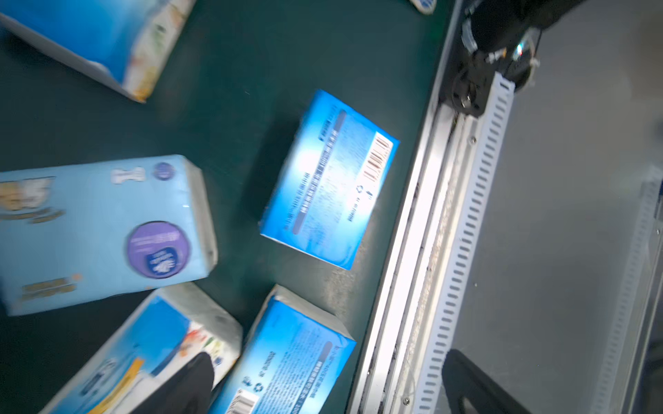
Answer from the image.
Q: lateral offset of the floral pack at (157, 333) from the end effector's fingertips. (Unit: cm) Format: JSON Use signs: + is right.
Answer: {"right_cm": -13.4}
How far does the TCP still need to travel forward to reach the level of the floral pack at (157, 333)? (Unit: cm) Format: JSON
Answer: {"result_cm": 6.1}
